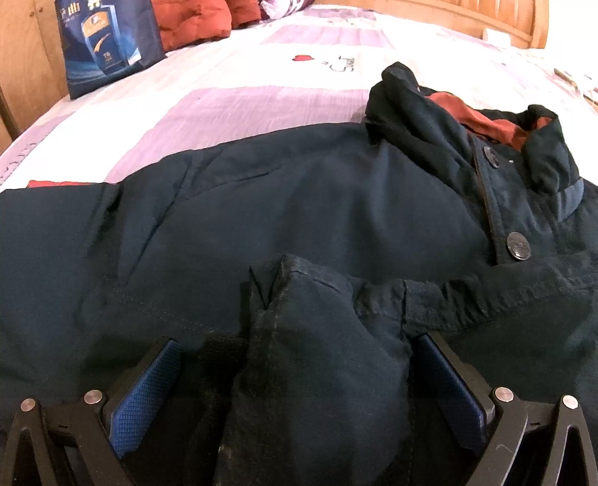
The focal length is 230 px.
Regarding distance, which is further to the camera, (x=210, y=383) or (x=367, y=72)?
(x=367, y=72)

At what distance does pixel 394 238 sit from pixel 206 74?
1.180ft

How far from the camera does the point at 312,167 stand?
0.140 m

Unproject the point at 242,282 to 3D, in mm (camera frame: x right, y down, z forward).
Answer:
(-24, 13, 107)

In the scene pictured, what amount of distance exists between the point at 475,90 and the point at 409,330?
397 millimetres

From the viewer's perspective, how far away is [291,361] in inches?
2.82

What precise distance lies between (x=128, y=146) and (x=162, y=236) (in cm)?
16.2

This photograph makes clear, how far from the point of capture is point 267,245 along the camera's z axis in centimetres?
11.6

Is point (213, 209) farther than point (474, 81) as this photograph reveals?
No

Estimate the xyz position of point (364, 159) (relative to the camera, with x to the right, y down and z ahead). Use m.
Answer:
(0.041, -0.056, 0.142)

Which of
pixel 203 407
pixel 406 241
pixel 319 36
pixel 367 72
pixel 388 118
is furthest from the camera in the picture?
pixel 319 36

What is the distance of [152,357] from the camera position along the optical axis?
0.078 metres

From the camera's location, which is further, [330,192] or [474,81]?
[474,81]

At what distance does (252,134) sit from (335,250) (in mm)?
132

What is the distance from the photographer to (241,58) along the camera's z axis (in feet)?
1.060

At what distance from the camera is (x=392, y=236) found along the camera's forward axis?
0.374 ft

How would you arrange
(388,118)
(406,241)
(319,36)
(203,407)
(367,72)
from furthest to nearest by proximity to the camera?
(319,36) > (367,72) > (388,118) > (406,241) > (203,407)

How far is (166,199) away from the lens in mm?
132

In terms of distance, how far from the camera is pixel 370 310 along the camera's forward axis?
3.78 inches

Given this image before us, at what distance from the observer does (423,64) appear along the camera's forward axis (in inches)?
12.01

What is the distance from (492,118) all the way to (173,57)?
585mm

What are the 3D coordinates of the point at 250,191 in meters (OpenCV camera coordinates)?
(-0.025, -0.032, 0.132)

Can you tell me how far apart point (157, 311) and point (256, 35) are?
0.615 m
